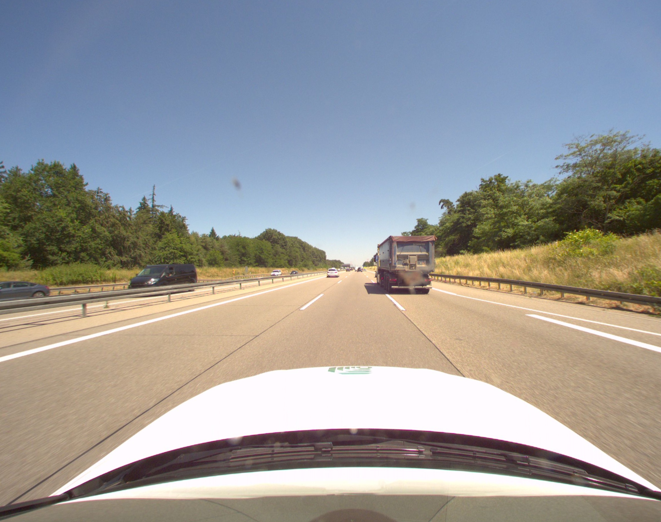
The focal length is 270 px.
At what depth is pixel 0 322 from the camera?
906cm

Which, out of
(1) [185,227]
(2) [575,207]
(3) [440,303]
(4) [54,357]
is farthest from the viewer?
(1) [185,227]

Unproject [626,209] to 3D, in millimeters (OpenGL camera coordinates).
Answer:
(29884, 5127, -25618)

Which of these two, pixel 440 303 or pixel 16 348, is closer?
pixel 16 348

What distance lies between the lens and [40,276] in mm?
27612

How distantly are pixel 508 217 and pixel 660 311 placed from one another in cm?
3289

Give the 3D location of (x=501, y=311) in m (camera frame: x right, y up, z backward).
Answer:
(5.80, -1.70, -8.83)

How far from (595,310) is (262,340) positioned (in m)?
11.2

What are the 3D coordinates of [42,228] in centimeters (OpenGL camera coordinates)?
(-3870, 434, -3930)

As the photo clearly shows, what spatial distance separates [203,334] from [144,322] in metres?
2.99

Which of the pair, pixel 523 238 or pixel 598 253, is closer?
pixel 598 253

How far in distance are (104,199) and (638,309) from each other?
218ft

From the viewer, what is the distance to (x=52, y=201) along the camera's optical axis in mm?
41864

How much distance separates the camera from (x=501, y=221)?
37133mm

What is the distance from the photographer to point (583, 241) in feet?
49.3

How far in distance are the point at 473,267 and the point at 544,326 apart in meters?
22.5

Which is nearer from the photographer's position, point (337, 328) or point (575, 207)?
point (337, 328)

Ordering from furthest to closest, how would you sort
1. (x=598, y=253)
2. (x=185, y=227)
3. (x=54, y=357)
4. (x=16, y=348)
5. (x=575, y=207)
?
(x=185, y=227)
(x=575, y=207)
(x=598, y=253)
(x=16, y=348)
(x=54, y=357)

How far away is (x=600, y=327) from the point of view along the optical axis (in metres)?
6.24

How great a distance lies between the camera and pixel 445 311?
29.5ft

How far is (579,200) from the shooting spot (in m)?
30.5

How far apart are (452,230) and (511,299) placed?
53408 mm

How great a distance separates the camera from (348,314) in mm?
8756
